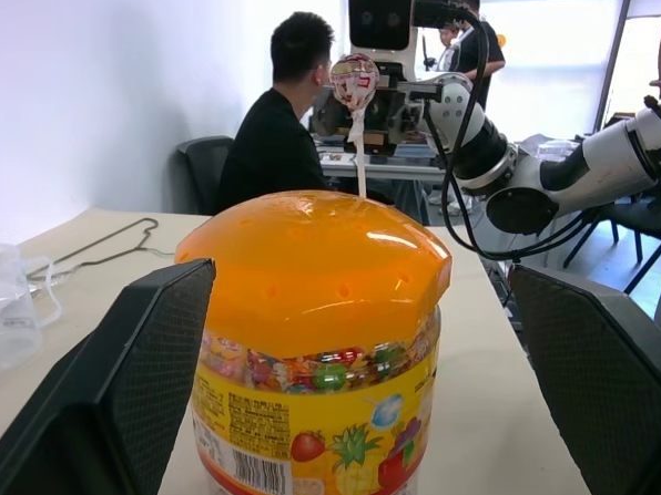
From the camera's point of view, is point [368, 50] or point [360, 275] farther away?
point [368, 50]
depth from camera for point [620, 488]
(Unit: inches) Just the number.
2.6
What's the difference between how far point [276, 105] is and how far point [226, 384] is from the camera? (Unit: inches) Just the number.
38.2
